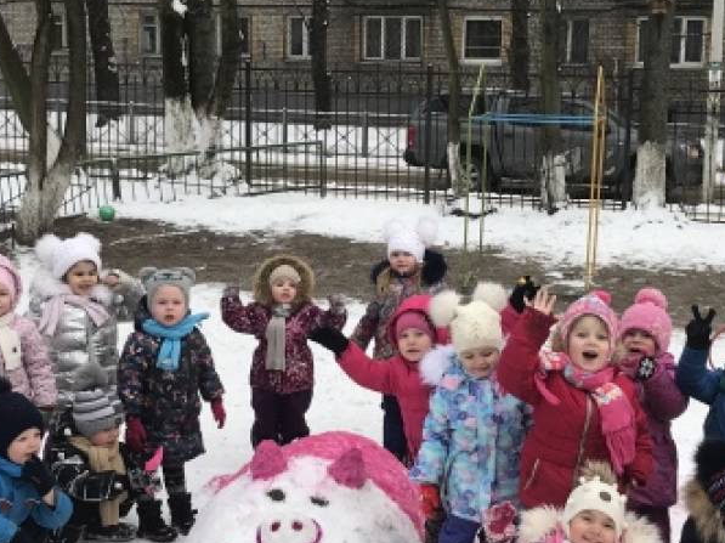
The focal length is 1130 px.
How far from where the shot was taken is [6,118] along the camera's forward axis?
2522 cm

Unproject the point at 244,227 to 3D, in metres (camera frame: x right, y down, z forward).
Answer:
(-1.48, -0.55, 14.27)

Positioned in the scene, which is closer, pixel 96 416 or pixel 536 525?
pixel 536 525

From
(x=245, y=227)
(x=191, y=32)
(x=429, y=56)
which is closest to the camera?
(x=245, y=227)

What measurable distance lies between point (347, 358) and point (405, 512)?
2.44 ft

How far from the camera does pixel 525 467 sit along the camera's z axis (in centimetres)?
440

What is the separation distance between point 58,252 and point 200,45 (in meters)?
13.5

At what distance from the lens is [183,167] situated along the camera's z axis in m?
17.1

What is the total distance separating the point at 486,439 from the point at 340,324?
4.27ft

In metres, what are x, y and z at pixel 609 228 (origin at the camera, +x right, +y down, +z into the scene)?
(2.98, -0.51, 13.50)

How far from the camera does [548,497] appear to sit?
432cm

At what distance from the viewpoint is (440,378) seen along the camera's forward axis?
182 inches

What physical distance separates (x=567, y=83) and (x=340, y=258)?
61.8 feet

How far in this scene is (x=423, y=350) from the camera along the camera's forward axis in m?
5.12

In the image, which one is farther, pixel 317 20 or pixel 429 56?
pixel 429 56

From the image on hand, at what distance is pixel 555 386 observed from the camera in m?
4.21

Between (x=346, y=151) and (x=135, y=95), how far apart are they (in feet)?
25.3

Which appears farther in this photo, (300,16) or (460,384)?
(300,16)

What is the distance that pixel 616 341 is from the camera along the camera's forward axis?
4.52 meters

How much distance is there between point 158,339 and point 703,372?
252cm

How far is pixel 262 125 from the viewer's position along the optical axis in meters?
23.7

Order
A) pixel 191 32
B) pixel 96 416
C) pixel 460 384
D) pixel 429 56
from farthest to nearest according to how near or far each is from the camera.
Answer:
pixel 429 56 > pixel 191 32 > pixel 96 416 > pixel 460 384

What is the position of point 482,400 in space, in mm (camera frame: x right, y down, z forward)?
(486, 519, 4530)
